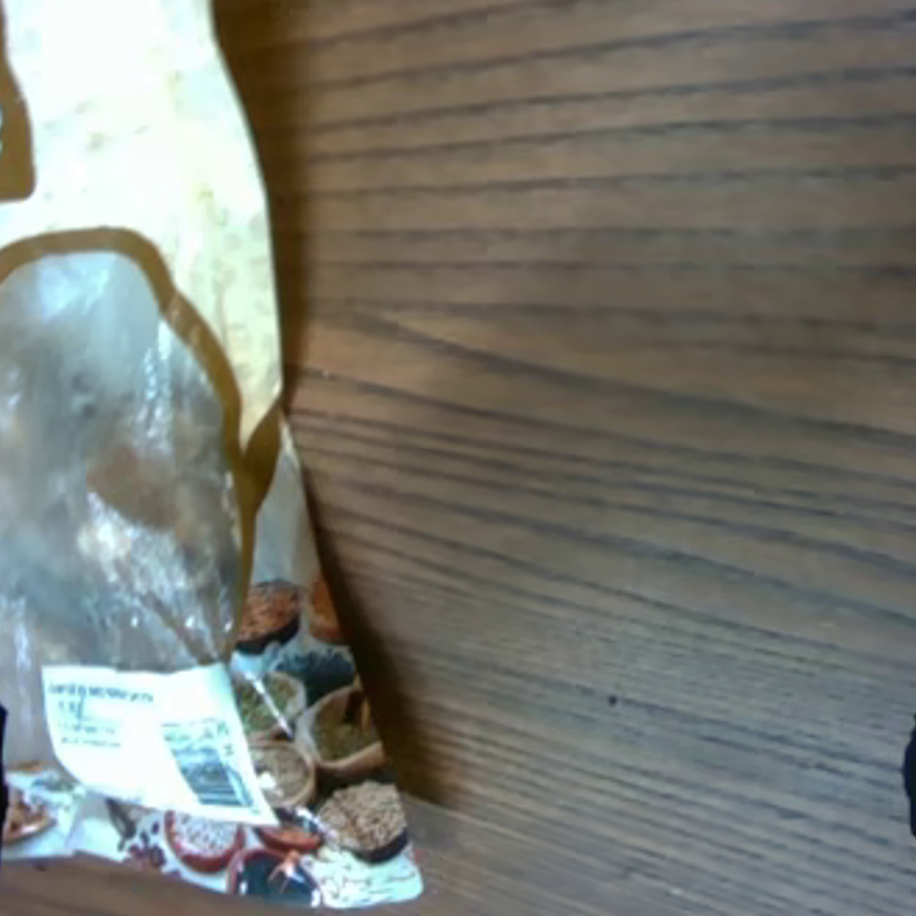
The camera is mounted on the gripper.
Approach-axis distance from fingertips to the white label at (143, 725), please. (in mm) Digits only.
69

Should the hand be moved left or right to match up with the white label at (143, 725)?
left

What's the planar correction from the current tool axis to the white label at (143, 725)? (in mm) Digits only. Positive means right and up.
[-70, -65]

